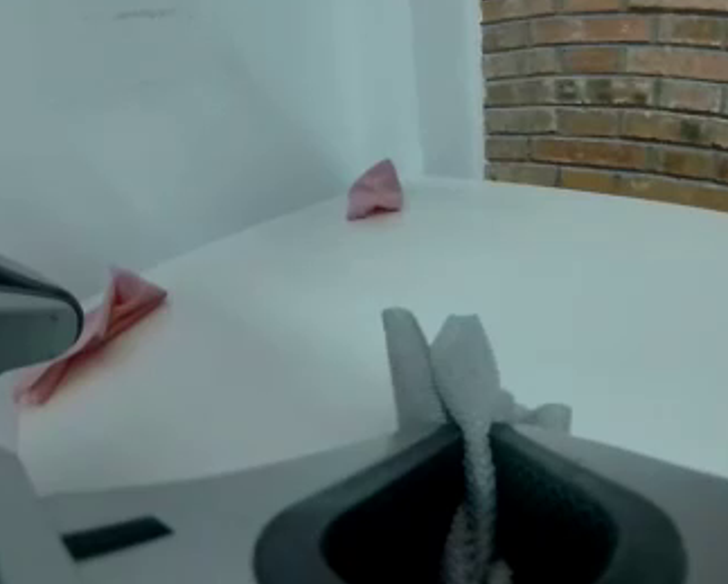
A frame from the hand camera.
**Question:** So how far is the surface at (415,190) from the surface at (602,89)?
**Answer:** 40.0 cm

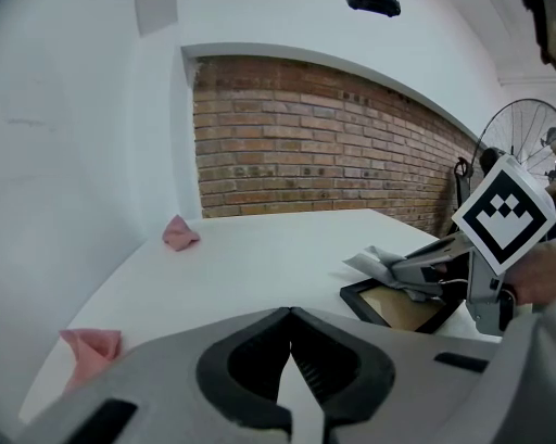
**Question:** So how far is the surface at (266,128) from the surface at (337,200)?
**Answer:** 51.0 cm

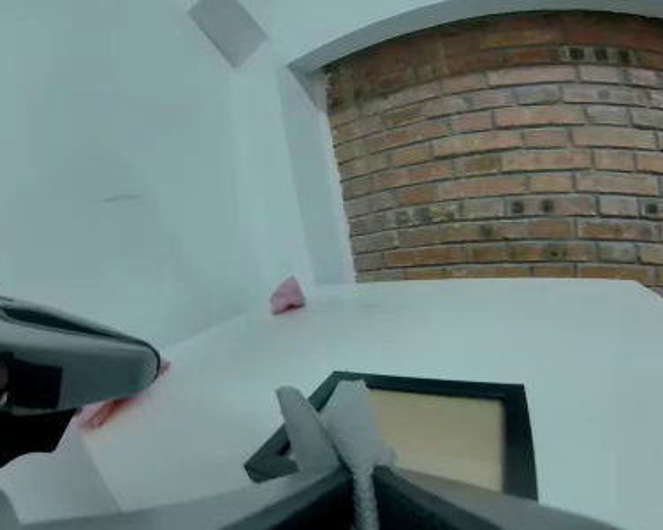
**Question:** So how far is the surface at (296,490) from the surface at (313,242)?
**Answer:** 72.4 cm

